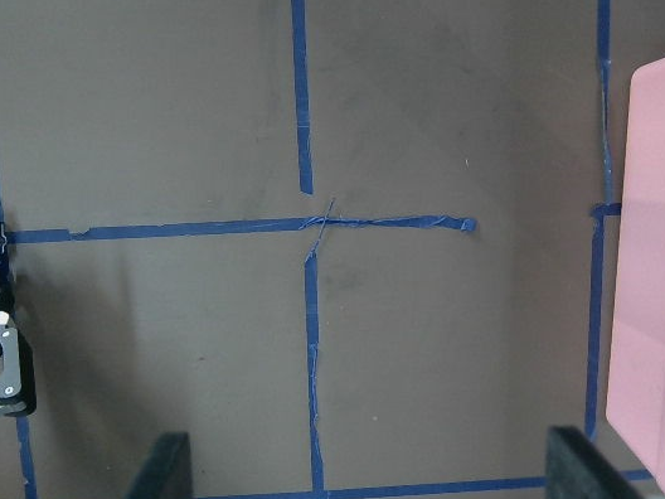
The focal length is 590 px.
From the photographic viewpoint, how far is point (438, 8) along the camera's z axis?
441 millimetres

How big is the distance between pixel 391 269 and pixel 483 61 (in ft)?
0.582

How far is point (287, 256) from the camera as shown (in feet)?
1.541

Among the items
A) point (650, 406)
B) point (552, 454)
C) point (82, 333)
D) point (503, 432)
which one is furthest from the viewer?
point (503, 432)

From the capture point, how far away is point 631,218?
46.1cm

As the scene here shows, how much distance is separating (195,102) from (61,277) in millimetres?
177

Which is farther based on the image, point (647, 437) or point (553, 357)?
point (553, 357)

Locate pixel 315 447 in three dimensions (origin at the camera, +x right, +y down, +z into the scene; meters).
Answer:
(-0.015, 0.168, 0.501)

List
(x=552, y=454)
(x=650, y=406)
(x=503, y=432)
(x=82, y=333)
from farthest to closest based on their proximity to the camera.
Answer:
(x=503, y=432) > (x=82, y=333) > (x=650, y=406) > (x=552, y=454)

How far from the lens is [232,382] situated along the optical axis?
486 millimetres

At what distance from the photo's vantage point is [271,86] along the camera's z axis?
44.5cm

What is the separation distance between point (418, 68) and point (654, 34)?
18.6 cm

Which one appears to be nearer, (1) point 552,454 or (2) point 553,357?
(1) point 552,454

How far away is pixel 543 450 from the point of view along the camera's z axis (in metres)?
0.514

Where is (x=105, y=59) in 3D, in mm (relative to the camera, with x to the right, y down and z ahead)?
(-172, -143, 434)

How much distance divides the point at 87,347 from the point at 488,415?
0.339 meters

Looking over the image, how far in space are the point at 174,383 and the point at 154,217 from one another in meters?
0.139

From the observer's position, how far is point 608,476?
12.1 cm

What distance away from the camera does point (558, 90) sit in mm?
458

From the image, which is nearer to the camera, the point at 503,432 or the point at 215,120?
the point at 215,120

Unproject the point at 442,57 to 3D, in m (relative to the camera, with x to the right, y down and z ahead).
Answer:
(0.085, -0.148, 0.448)

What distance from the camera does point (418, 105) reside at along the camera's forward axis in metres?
0.454

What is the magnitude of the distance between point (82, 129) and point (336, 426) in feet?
1.037
